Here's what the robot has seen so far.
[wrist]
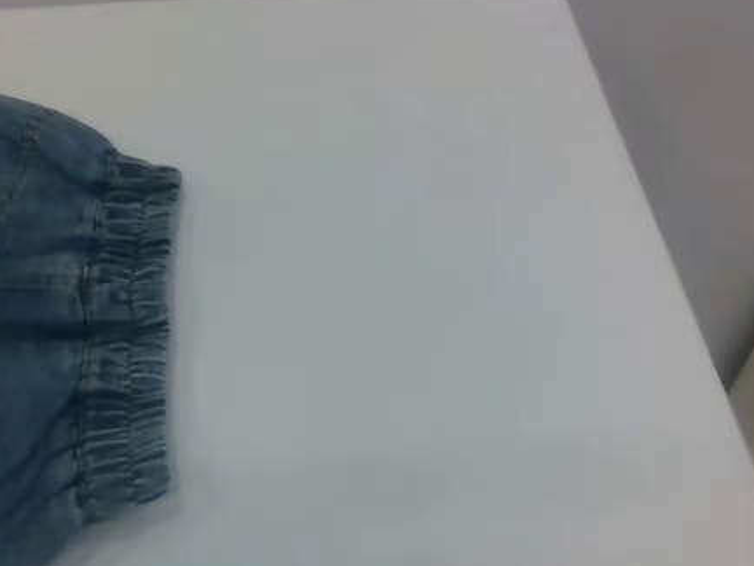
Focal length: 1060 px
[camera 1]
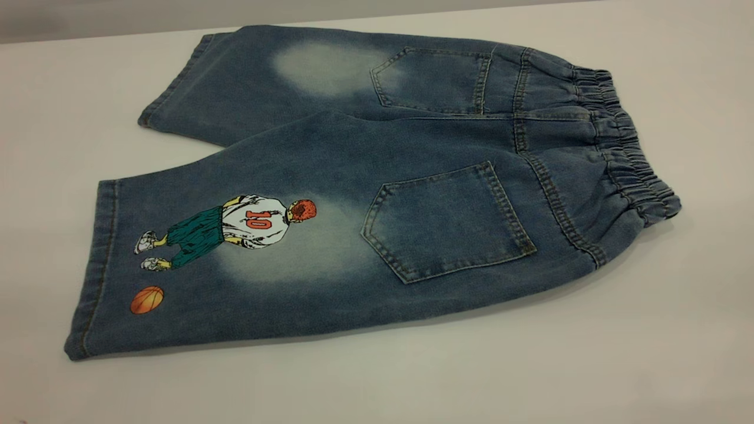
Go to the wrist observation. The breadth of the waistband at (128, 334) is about 4 cm.
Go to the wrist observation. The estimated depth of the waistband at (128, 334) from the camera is 53 cm.
